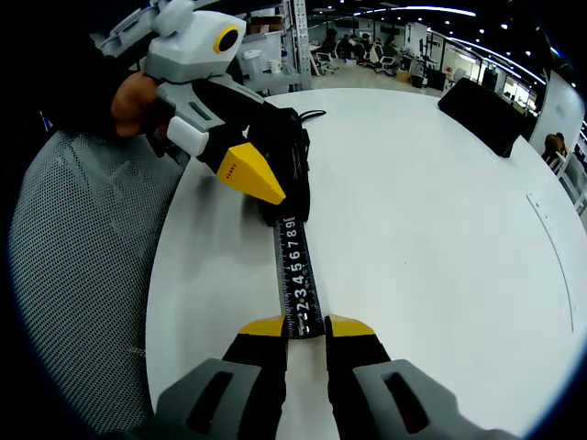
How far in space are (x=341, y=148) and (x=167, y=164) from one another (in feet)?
0.84

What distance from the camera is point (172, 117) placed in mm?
93

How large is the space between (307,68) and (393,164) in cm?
83.8

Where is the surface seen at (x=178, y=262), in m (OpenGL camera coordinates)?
(-0.122, -0.037, -0.163)

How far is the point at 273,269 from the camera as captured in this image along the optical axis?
0.501 ft

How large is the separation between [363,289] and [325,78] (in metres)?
4.12

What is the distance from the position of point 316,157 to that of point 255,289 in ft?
0.56

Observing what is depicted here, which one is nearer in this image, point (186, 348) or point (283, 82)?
point (186, 348)

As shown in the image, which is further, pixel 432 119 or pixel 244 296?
pixel 432 119

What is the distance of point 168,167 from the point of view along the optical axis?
9.27 inches

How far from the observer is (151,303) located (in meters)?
0.14

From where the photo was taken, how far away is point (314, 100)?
1.202 ft

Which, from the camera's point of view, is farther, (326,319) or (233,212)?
(233,212)

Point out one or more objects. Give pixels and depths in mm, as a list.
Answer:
- blade [295, 267]: 134 mm

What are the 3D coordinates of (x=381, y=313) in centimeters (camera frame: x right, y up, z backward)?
(5.9, -6.5, -12.3)

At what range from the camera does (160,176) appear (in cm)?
21.8

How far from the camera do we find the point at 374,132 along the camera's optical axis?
265 millimetres

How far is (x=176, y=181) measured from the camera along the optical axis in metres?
0.25
